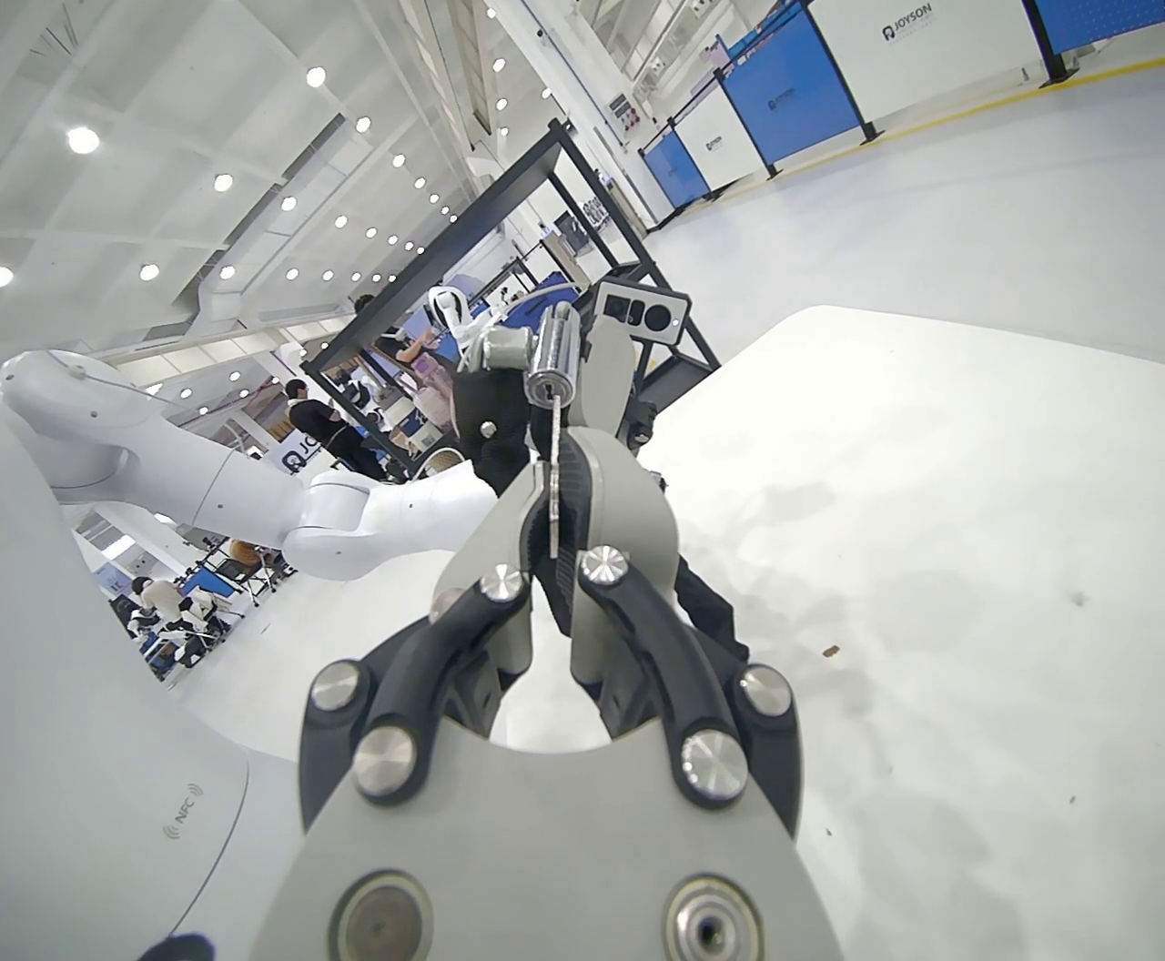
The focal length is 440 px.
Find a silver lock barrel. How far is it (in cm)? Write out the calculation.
Location: (552, 375)
Endpoints: (534, 352), (579, 358)
Size in pixels = √((579 − 534)² + (358 − 352)²) = 45 px
Real size ≈ 1.7 cm
Depth = focal length × real size ÷ size in pixels = 440 × 1.7 ÷ 45 = 16.6 cm
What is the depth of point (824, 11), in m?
2.842
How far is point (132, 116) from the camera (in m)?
2.869
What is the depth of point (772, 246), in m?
3.094
